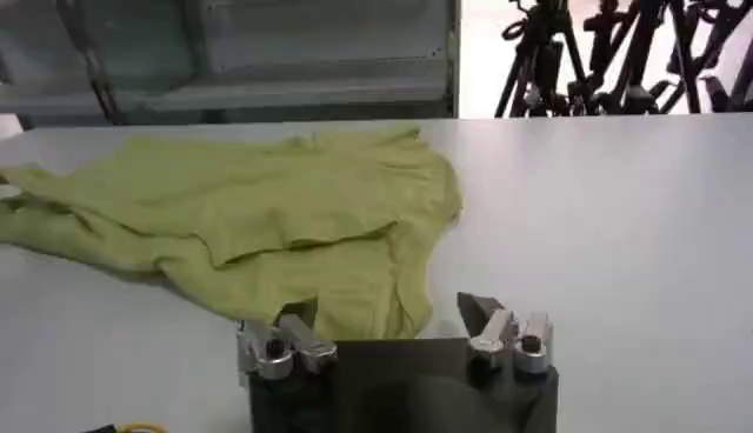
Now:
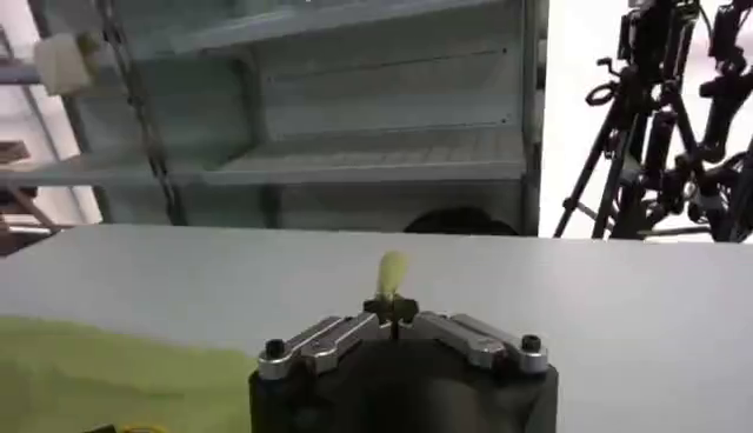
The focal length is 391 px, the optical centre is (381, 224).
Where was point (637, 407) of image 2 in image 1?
[464, 185]
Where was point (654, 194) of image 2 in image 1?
[551, 114]
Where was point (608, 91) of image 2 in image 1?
[520, 26]
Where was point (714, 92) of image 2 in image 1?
[595, 27]
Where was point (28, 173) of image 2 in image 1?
out of view
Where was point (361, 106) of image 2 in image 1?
[301, 38]
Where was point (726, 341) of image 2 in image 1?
[529, 158]
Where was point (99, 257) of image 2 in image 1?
[65, 148]
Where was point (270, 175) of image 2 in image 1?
[214, 101]
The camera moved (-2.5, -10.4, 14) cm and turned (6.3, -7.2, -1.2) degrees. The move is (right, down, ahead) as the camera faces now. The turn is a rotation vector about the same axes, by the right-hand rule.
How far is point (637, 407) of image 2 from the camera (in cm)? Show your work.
Same point in image 1: (464, 185)
Lens distortion: small
Without the rotation = (464, 185) rotated by (-6.3, 7.2, 1.2) degrees = (517, 230)
Parallax in y = 230 − 407 = -177 px
Pixels from centre = 230 − 224 = 6 px
Depth = (focal length × move down − pixels from centre × move ahead) / parallax = (391 × (-10.4) − 6 × 14) / (-177) = (-4066.4 − 84) / (-177) = -4150.4 / (-177) = 23.4 cm
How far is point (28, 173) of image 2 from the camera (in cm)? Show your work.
Same point in image 1: out of view, so can't triangulate
Depth ≈ 146.9 cm
